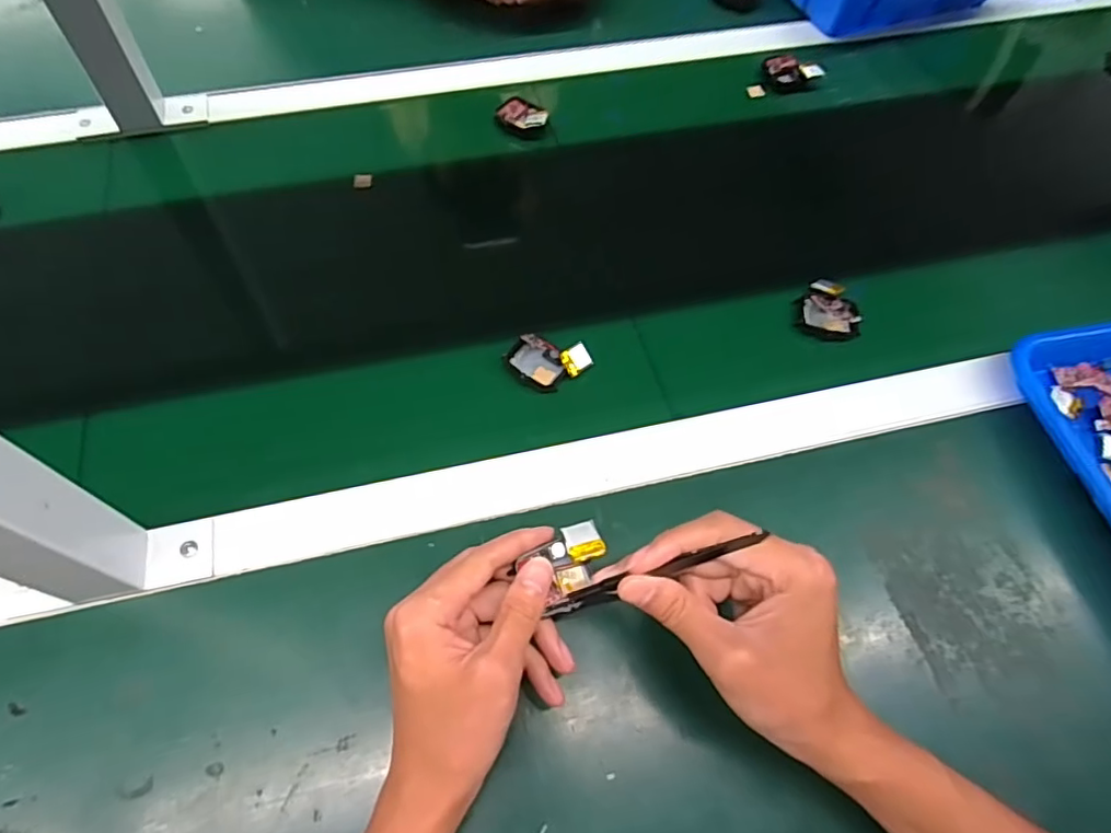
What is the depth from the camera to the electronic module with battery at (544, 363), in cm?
45.3
